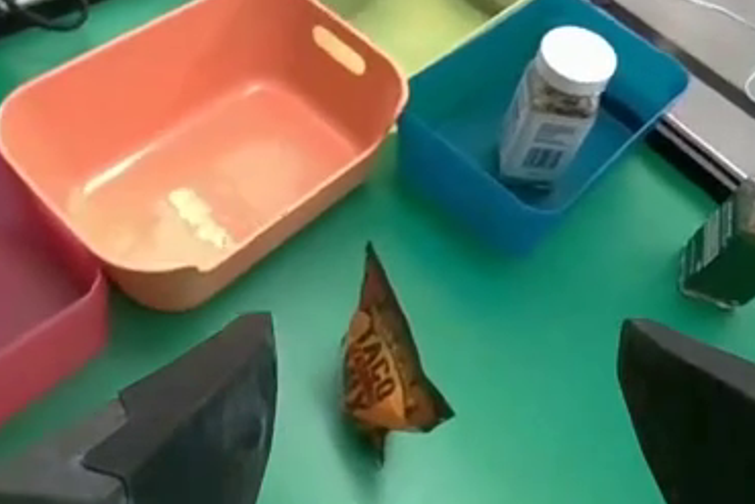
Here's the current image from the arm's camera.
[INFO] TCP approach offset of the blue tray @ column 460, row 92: 0.393 metres
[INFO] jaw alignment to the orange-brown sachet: left: 0.011 metres; down: 0.114 metres
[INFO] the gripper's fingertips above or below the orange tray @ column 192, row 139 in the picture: below
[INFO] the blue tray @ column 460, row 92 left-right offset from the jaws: right: 0.037 metres
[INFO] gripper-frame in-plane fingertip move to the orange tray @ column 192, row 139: left: 0.146 metres; down: 0.044 metres
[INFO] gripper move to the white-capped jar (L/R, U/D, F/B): right: 0.088 metres; up: 0.008 metres; forward: 0.284 metres
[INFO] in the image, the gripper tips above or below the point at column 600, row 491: above
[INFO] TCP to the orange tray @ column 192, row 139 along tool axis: 0.340 metres
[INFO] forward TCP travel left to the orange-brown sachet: 0.149 metres
